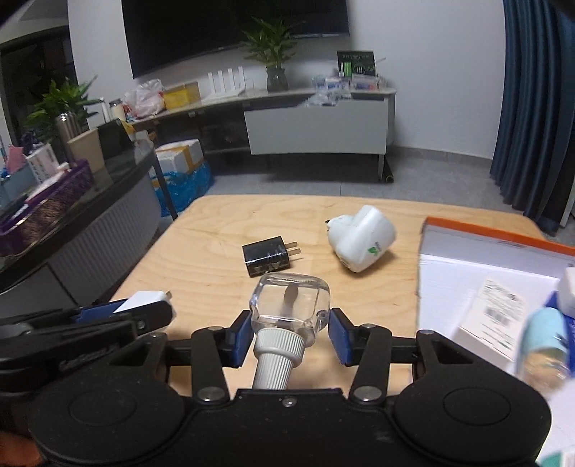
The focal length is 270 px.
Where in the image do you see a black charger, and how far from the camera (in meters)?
[270,254], 0.274 meters

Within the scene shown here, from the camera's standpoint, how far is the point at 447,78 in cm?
104.3

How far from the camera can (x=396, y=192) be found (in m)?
1.152

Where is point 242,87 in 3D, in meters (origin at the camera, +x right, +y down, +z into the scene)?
(-0.263, -0.923, 1.296)

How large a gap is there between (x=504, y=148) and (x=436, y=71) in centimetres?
55.4

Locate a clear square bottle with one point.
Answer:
(288, 304)

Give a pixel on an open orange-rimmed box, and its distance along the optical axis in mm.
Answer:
(467, 273), 241 mm

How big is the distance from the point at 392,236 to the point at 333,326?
0.530 ft

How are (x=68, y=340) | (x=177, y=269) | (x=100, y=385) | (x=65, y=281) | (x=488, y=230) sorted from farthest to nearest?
(x=65, y=281)
(x=177, y=269)
(x=488, y=230)
(x=68, y=340)
(x=100, y=385)

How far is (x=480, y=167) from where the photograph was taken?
131.0 cm

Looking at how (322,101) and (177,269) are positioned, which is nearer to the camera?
(177,269)

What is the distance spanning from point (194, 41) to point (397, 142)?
135.8 cm

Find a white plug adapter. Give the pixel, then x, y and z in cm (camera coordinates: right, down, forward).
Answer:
(360,244), at (6.7, -0.6, 24.4)

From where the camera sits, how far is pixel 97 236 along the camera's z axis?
44.9 centimetres

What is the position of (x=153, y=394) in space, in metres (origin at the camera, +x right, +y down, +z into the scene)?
(-0.032, 0.034, 0.051)

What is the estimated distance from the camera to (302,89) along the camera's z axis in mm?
1120

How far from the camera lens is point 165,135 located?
49.96 inches

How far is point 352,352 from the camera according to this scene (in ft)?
0.319

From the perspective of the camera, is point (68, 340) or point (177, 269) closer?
point (68, 340)

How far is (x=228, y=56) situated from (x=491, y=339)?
166.5 centimetres

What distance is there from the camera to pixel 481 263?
0.803 feet
